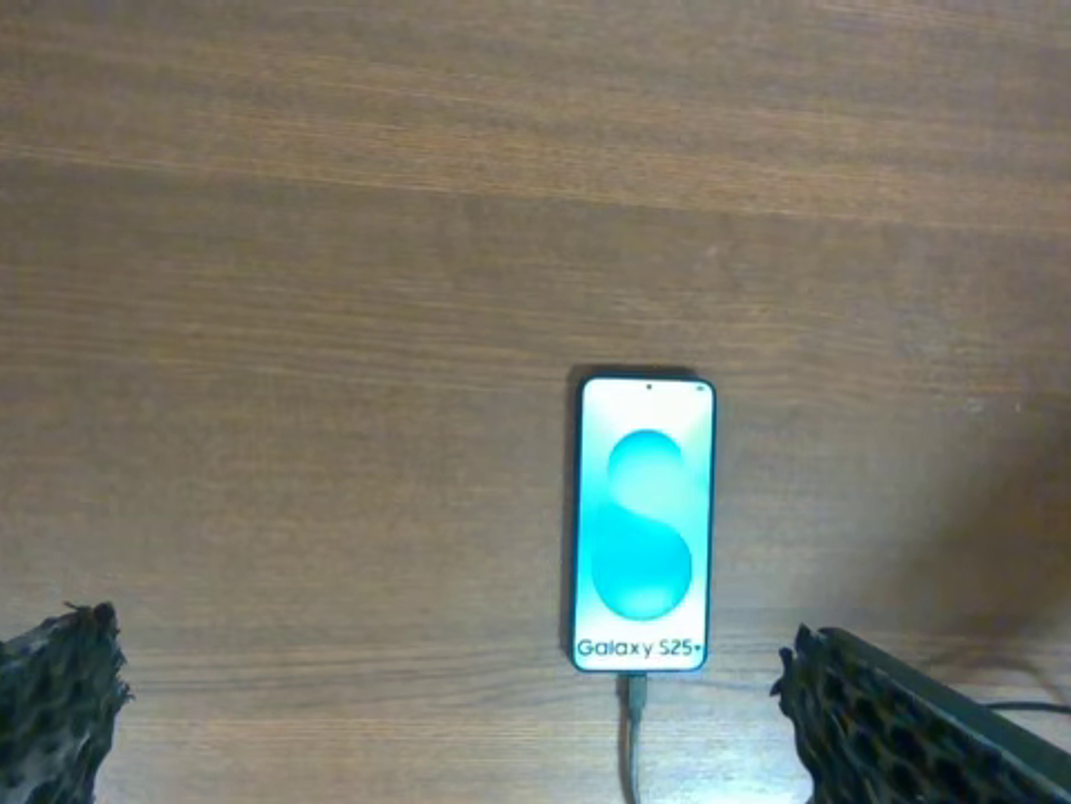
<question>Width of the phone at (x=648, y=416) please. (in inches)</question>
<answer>2.9</answer>
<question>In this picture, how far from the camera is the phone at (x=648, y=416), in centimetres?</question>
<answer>39.0</answer>
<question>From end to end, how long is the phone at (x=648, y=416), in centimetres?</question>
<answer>15.9</answer>
